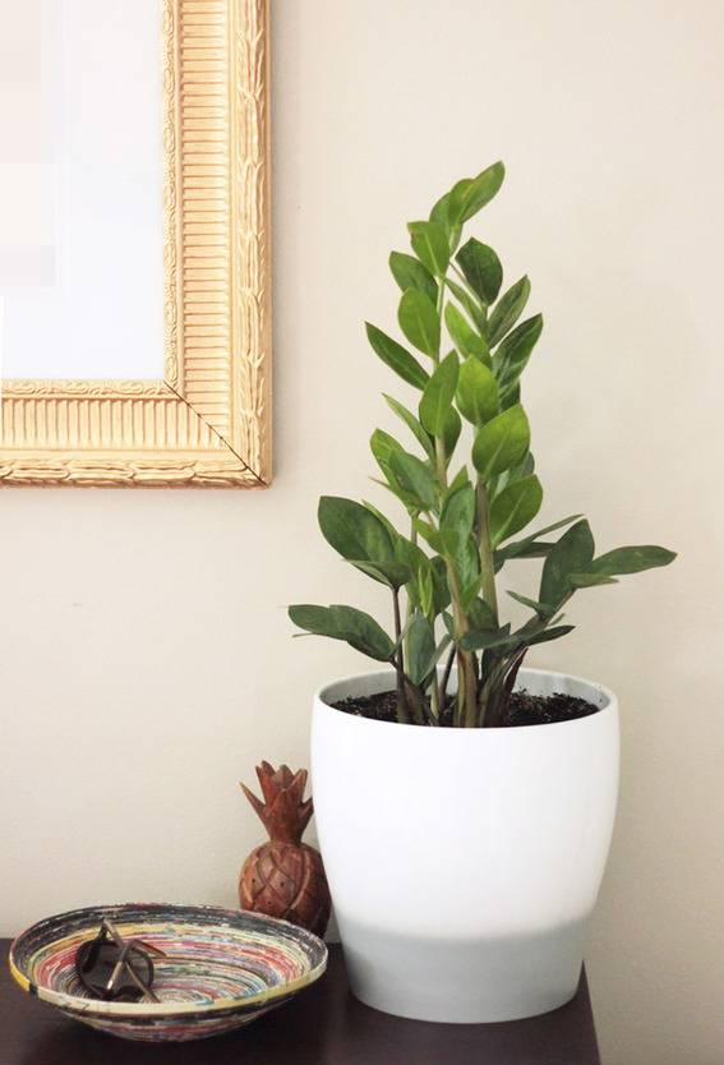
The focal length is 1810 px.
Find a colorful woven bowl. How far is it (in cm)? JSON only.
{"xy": [188, 983], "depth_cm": 139.8}
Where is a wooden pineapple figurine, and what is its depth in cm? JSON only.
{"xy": [285, 854], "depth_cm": 148.2}
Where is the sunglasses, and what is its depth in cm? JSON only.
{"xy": [116, 967], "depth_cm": 136.3}
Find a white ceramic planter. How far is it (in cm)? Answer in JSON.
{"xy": [465, 851], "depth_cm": 132.6}
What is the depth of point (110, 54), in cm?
151.9
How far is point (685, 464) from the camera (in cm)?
154.1
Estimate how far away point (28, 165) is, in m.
1.532
